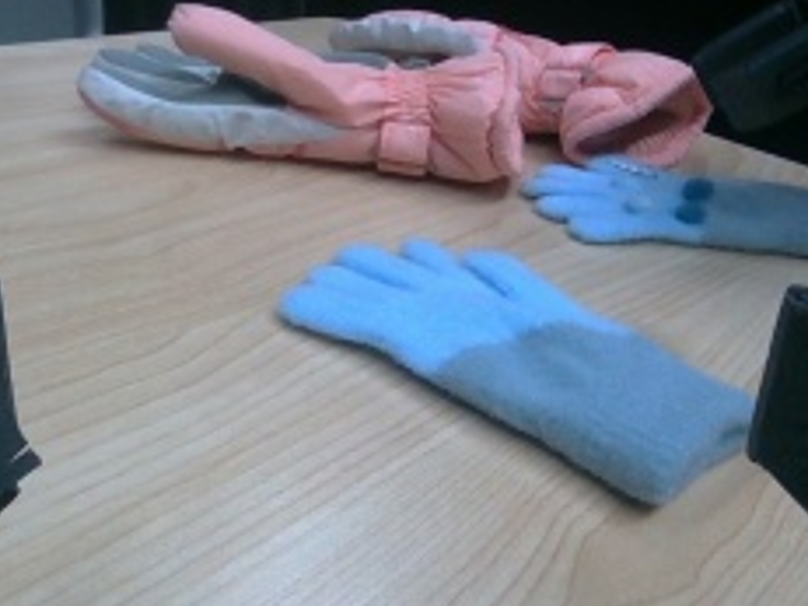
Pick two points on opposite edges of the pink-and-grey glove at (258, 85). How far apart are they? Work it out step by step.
Actual size ≈ 19.3 cm
Edge pixels: (92, 61), (514, 124)
Size in the image = √((514 - 92)² + (124 - 61)²) = 427 px
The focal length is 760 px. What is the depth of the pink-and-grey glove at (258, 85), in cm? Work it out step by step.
Depth = focal length × actual size / size in the image = 760 × 19.3 / 427 = 34.4 cm
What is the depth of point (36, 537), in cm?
16.0
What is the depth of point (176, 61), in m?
0.37
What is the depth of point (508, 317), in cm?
23.3
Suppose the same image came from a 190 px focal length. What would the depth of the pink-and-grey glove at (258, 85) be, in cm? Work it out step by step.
Depth = focal length × actual size / size in the image = 190 × 19.3 / 427 = 8.6 cm
